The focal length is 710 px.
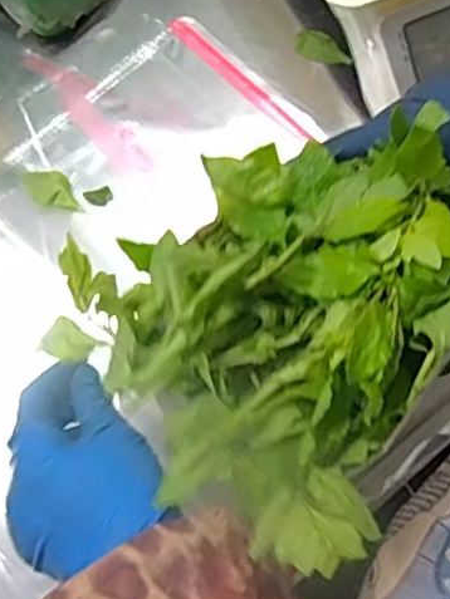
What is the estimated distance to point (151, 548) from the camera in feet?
0.951

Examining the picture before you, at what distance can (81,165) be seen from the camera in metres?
0.520

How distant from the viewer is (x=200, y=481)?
30.4 cm

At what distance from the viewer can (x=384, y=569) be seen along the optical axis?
1.240 ft

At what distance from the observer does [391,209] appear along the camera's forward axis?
0.303 metres

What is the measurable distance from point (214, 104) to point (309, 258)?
264 mm

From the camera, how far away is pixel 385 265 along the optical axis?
0.957ft

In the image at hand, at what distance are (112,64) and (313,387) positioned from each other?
0.344 metres

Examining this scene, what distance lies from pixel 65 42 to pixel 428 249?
0.381 meters

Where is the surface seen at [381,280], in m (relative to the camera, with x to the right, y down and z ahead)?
(0.064, -0.009, 0.293)

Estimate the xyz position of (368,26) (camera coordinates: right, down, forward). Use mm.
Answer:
(100, -192, 485)

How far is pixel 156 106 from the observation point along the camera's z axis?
53.6cm

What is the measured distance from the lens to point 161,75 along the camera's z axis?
1.774ft

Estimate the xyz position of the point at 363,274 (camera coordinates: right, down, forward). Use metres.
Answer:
(0.057, -0.011, 0.297)

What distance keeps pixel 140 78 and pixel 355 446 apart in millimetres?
352

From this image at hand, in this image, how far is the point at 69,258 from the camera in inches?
14.60
